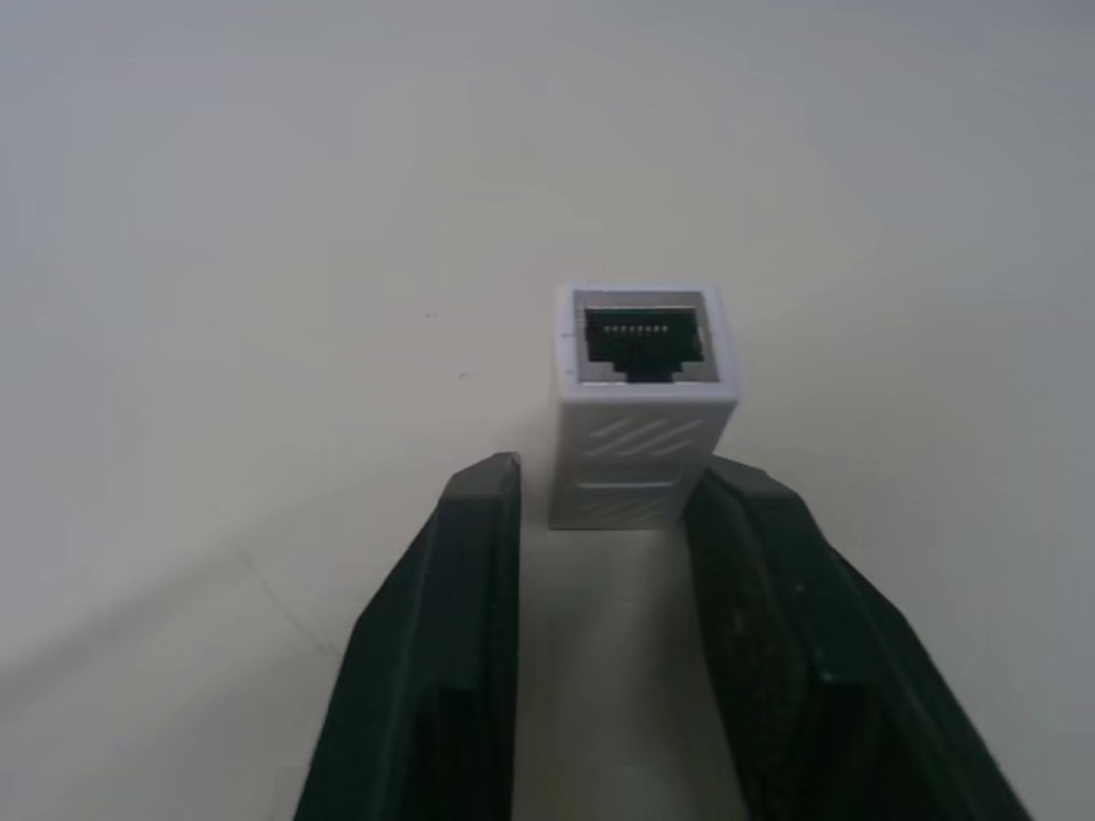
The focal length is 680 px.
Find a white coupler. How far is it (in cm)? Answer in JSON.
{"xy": [642, 407], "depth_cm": 7.9}
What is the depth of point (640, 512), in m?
0.099
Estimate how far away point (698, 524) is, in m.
0.092
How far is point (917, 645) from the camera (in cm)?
6.4
